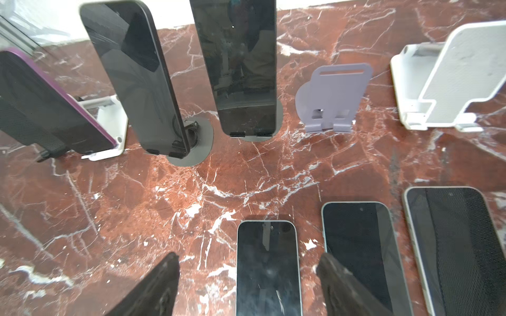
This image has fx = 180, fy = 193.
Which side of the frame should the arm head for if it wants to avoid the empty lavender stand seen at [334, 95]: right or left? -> left
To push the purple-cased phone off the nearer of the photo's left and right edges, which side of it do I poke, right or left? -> right
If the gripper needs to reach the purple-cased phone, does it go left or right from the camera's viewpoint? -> left
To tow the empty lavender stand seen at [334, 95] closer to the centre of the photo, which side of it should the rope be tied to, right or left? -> left
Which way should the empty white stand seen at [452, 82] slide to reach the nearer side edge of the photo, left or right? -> right
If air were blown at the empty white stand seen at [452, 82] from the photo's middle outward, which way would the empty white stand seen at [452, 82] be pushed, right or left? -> right
